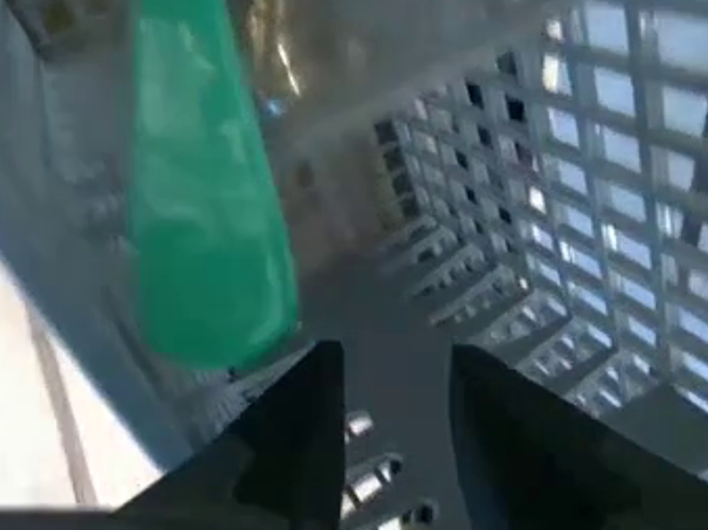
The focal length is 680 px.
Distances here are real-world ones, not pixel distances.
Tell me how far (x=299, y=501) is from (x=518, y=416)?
0.098 ft

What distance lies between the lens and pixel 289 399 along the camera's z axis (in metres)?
0.082

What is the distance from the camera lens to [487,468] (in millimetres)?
87

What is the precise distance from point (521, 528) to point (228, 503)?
3.6cm

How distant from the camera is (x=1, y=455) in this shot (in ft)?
0.703

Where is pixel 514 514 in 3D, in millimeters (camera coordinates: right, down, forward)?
(19, 29, 79)

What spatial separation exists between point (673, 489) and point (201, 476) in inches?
1.75

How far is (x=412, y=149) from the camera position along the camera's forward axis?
22.4 cm

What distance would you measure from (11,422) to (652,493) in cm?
20.2

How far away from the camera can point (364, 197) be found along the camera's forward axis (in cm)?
23.3

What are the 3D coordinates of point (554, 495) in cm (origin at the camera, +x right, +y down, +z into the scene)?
(2.0, 2.3, 6.9)

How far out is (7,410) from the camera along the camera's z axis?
0.208 meters

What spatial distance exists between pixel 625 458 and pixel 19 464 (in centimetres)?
20.6

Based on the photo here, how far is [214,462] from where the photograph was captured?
0.067 metres

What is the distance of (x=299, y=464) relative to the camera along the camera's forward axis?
2.64 inches

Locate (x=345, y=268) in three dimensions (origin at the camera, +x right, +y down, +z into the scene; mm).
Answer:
(-3, 1, 239)

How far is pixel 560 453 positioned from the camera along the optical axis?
70 millimetres
